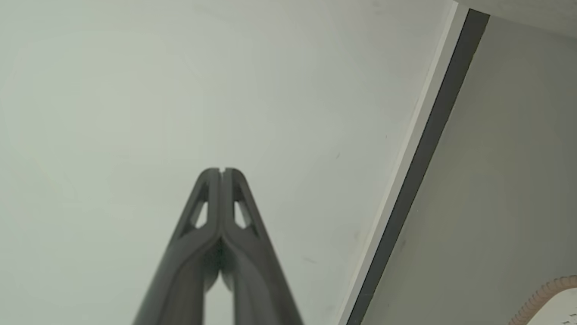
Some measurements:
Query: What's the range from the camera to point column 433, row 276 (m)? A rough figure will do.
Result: About 0.79 meters.
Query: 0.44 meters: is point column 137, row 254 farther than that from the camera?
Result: Yes.
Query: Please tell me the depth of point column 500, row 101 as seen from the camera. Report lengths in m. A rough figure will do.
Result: About 0.66 meters.
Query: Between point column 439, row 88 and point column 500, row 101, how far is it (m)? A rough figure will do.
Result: About 0.10 meters.
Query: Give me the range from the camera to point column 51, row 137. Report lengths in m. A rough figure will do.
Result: About 0.61 meters.
